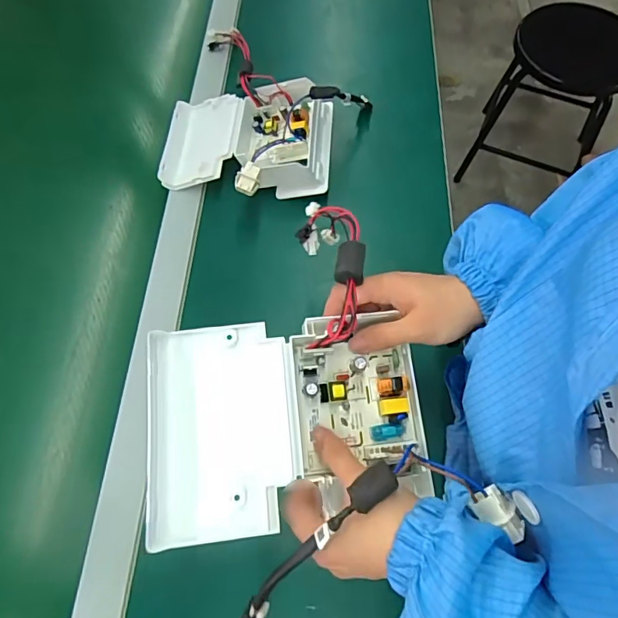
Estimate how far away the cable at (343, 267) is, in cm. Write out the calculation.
Endpoints: (315, 202), (329, 346)
True span ≈ 11.5 cm
Span in pixels = √((329 - 315)² + (346 - 202)²) = 145 px
Focal length ≈ 480 px
Distance = focal length × true span / span in pixels = 480 × 11.5 / 145 = 38.1 cm
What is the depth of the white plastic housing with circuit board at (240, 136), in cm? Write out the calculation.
Endpoints: (165, 140), (331, 140)
True span ≈ 19.2 cm
Span in pixels = 331 - 165 = 166 px
Distance = focal length × true span / span in pixels = 480 × 19.2 / 166 = 55.5 cm
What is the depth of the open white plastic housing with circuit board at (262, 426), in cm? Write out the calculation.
Endpoints: (147, 435), (425, 435)
True span ≈ 18.8 cm
Span in pixels = 425 - 147 = 278 px
Distance = focal length × true span / span in pixels = 480 × 18.8 / 278 = 32.5 cm
